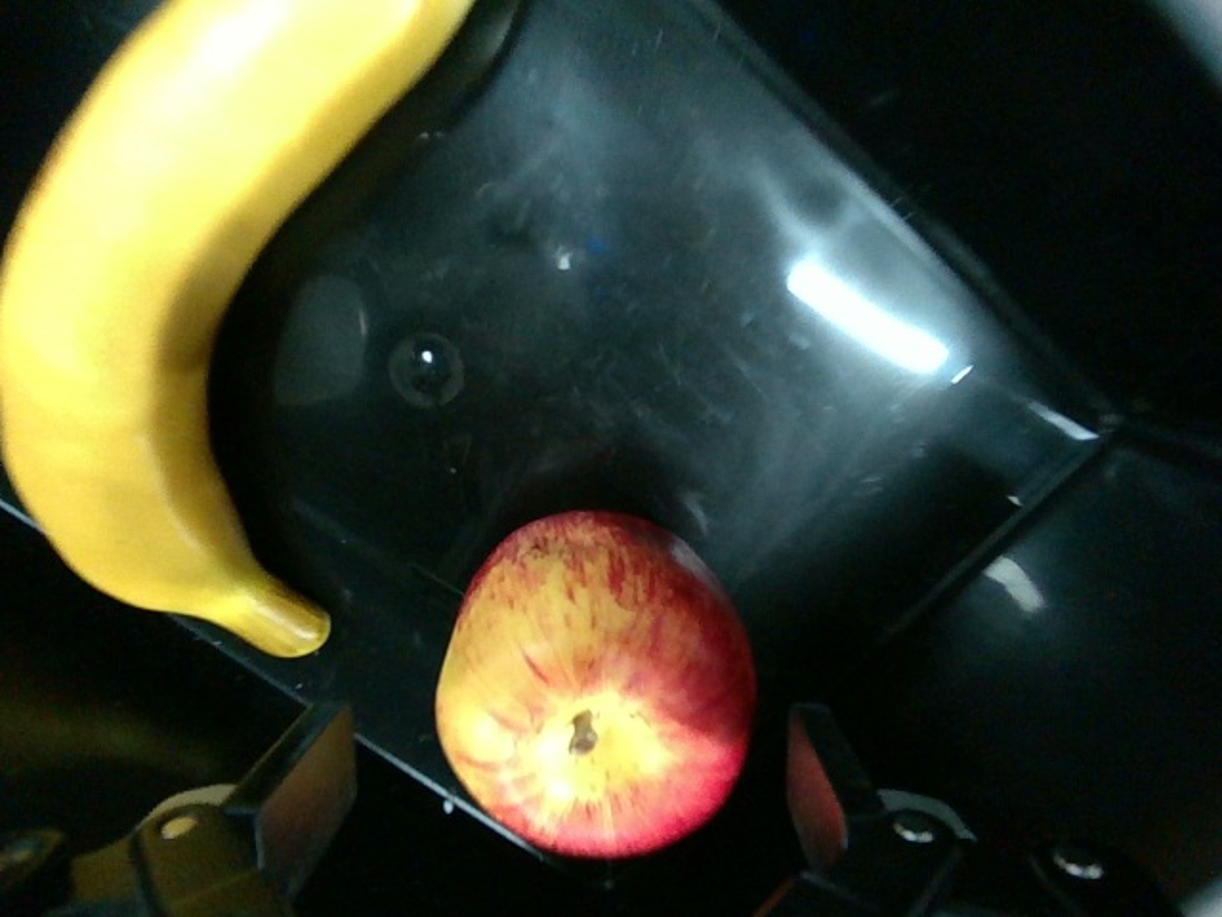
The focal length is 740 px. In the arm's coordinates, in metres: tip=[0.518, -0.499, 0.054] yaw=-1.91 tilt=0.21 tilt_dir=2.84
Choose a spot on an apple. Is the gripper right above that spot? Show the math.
Apple: at (596, 679)
Where the gripper would land: (570, 746)
Gap right in the picture ≈ 0.006 m
Gap up in the picture ≈ 0.027 m
Picture right, in the arm's axes = (cos(yaw), sin(yaw)) = (cos(-1.91), sin(-1.91)) = (-0.333, -0.943)
Picture up, in the arm's axes = (-sin(yaw), cos(yaw)) = (0.943, -0.333)
Move = gap right × picture right + gap up × picture up = 0.006 × (-0.333, -0.943) + 0.027 × (0.943, -0.333) = (0.023, -0.015) m
New position = tip + move = (0.518, -0.499) + (0.023, -0.015) = (0.541, -0.514) m
Length of the move = √(0.023² + (-0.015)²) = 0.027 m
Lined up (within 0.02 m)? 0.027 ≥ 0.02, so no
